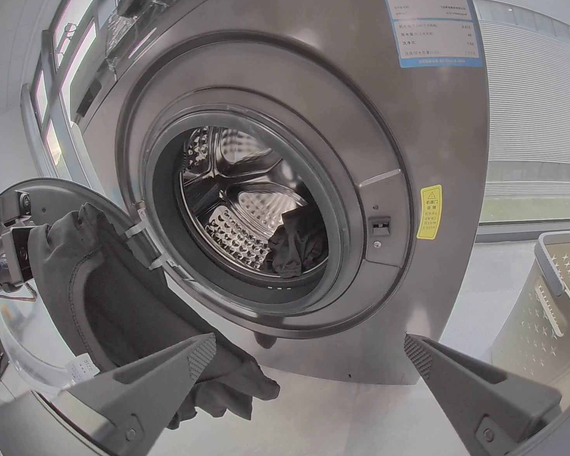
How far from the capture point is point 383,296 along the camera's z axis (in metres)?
0.23

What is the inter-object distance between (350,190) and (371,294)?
137mm

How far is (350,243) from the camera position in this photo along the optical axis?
0.21 meters

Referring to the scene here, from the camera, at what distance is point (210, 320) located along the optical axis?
17.89 inches

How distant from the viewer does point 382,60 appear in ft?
0.36

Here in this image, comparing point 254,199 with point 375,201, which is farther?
point 254,199

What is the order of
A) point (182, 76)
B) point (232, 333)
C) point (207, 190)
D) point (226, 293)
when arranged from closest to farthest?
1. point (182, 76)
2. point (226, 293)
3. point (232, 333)
4. point (207, 190)

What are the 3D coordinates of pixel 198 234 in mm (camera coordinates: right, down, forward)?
(-176, 12, 399)

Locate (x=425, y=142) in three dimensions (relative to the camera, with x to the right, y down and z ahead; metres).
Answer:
(0.106, -0.067, 0.127)

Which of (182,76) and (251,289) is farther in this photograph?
(251,289)

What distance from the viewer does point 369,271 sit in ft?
0.71

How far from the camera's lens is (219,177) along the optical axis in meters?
0.60

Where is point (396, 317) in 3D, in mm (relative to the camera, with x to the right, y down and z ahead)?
(149, 121, 233)

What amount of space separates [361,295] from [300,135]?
0.20 meters

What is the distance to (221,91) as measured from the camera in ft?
0.56

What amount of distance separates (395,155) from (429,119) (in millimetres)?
39

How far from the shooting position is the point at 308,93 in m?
0.14

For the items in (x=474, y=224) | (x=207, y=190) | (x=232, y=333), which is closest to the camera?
(x=474, y=224)

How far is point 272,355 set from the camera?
0.45 metres

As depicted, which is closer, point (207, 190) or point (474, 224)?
point (474, 224)

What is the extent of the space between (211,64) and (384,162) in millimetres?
182

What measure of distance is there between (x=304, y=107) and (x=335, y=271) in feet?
0.58

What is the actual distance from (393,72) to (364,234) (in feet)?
0.48
